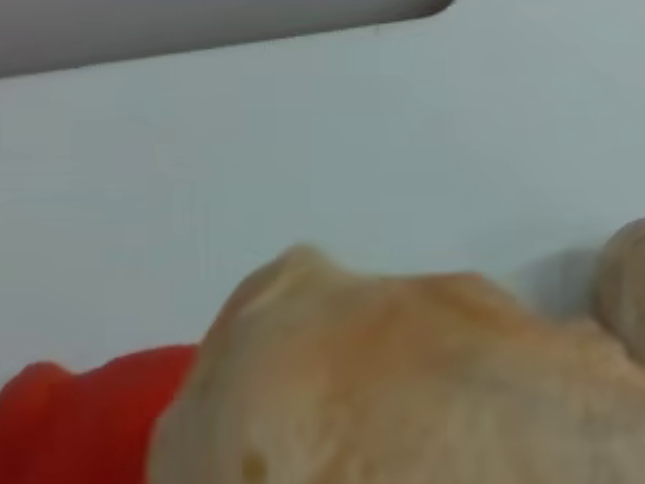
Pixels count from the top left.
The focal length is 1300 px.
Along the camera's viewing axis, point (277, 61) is forty-four centimetres out.
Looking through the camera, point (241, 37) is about forty-seven centimetres away.
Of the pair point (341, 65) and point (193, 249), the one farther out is point (341, 65).
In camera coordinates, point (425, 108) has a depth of forty-six centimetres.
